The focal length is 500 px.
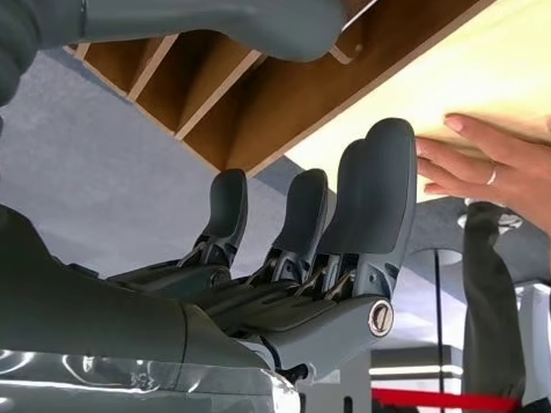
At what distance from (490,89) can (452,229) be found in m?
2.43

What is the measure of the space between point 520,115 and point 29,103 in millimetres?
2056

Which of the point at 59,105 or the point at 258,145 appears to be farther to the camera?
the point at 59,105

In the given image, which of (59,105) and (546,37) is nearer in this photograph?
(546,37)

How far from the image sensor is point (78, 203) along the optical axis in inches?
109.66

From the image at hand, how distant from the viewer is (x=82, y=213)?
289.7 centimetres

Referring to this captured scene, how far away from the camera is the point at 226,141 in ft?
0.79

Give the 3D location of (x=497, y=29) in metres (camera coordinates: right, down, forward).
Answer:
(0.143, -0.114, 0.302)

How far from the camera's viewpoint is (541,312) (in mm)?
3181

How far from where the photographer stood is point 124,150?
7.584ft

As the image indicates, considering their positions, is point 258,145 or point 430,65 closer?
point 258,145

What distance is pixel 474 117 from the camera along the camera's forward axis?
38.4 centimetres

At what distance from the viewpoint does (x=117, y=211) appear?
112.42 inches

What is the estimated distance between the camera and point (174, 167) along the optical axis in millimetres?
2391

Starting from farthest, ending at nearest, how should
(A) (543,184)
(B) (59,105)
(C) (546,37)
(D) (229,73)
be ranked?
1. (B) (59,105)
2. (A) (543,184)
3. (C) (546,37)
4. (D) (229,73)

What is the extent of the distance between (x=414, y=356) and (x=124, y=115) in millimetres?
3082

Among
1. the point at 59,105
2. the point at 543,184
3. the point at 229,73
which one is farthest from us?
the point at 59,105

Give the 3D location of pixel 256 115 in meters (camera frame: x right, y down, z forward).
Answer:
(-0.008, -0.041, 0.227)

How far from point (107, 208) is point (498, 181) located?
8.745ft

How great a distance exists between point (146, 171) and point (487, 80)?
224.7 cm

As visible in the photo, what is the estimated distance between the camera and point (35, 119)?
2.15m

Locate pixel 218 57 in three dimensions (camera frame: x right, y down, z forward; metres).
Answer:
(-0.022, -0.061, 0.209)

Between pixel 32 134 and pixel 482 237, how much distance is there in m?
1.93
